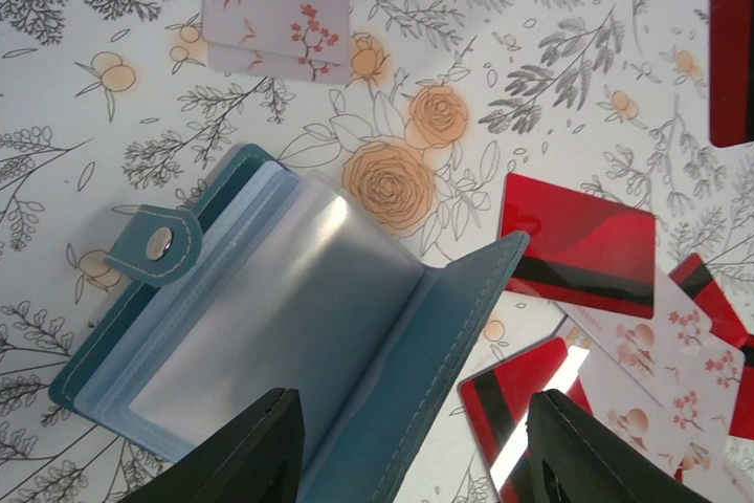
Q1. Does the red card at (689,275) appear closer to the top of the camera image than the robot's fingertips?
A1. Yes.

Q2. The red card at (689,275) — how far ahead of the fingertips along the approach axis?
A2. 134 millimetres more.

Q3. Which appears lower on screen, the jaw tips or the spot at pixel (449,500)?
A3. The spot at pixel (449,500) is lower in the image.

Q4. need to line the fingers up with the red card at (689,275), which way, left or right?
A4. From what I can see, right.

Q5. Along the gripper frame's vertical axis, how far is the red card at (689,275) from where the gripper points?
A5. The gripper's vertical error to the red card at (689,275), expressed in its own frame, is 37 millimetres down.

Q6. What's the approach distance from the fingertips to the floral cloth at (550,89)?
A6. It's 161 millimetres.

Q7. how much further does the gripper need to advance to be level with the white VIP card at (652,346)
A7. The white VIP card at (652,346): 105 millimetres.

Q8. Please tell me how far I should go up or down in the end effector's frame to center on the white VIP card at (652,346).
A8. You'd move 60 millimetres down.

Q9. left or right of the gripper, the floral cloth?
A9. Right, as far as I can tell.

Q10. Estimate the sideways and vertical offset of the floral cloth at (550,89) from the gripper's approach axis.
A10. It's 64 millimetres right and 50 millimetres up in the gripper's frame.

